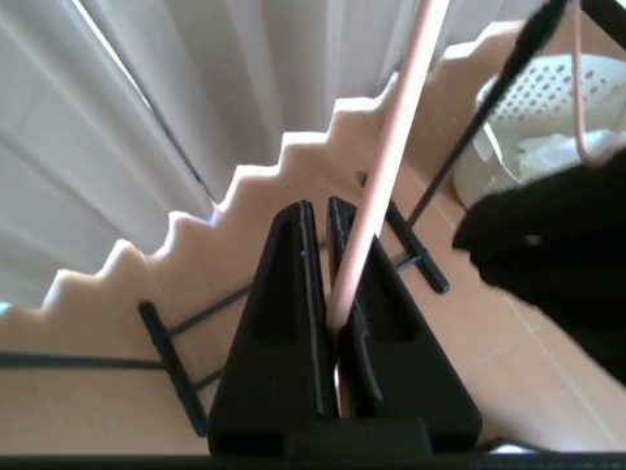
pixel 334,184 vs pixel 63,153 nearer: pixel 63,153
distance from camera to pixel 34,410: 1111 mm
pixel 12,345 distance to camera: 1164 mm
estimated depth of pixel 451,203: 1282 mm
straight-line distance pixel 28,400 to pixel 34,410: 36 mm
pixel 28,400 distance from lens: 1119 mm
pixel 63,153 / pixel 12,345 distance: 748 mm
